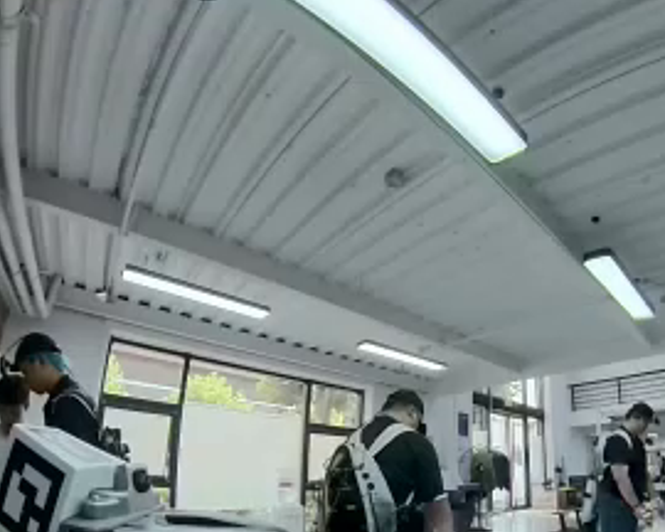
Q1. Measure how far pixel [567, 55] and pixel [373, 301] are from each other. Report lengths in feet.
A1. 9

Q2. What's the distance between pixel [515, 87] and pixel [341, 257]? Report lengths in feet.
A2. 6

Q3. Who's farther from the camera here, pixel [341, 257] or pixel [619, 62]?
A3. pixel [341, 257]

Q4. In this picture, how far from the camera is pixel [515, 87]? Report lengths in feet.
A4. 5

